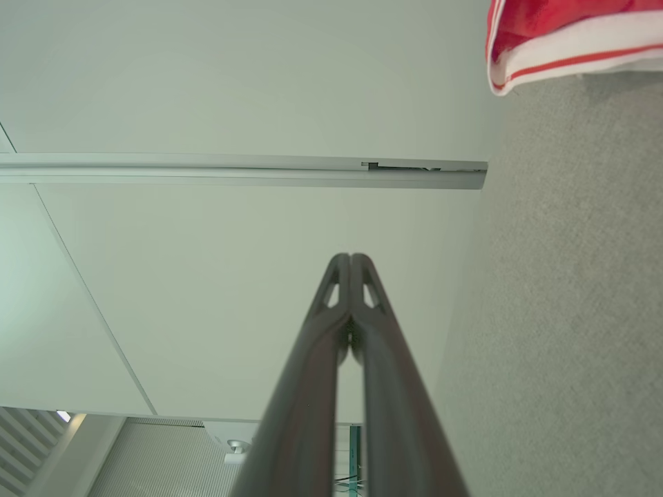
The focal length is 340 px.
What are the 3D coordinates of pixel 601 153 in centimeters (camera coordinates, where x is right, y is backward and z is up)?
(15.3, -17.9, 5.4)

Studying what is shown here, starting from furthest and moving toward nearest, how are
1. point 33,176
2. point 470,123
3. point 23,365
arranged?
point 23,365, point 33,176, point 470,123

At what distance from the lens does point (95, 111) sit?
26.80 inches

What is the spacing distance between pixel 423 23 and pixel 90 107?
0.642m

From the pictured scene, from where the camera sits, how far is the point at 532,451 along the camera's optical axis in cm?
24.4

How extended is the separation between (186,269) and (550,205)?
0.871m

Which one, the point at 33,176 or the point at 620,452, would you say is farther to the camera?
the point at 33,176

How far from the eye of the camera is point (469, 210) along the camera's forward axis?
73.3 cm

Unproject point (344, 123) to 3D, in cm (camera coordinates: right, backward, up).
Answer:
(2.5, -65.4, 24.4)

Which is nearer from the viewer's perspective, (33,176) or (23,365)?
(33,176)

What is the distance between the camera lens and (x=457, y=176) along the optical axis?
0.698m

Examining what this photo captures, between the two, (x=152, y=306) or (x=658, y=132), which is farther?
(x=152, y=306)

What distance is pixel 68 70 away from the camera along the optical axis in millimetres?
637

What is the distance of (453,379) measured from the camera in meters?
0.467

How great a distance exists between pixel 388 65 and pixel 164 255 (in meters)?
0.693

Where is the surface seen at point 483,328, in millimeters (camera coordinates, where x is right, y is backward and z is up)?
(163, -354, -86)

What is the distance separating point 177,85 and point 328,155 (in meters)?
0.307

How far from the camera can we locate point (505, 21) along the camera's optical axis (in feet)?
0.525

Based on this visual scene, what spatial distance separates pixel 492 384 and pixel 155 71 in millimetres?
728

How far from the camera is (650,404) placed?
14.4 centimetres

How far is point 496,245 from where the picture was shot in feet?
1.082

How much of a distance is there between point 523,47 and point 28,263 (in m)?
1.193

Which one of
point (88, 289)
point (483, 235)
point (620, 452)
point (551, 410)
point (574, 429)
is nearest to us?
point (620, 452)
